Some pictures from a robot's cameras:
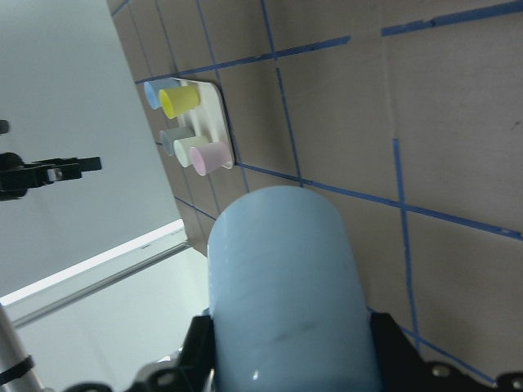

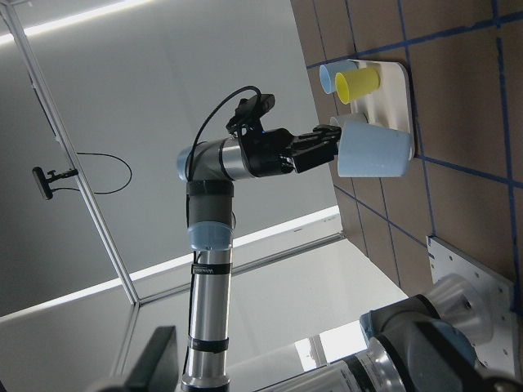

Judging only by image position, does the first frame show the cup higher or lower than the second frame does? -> Lower.
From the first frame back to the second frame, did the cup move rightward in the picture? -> Yes.
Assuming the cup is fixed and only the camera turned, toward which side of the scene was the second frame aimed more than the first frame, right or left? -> Left.
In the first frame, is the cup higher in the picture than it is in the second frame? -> No.
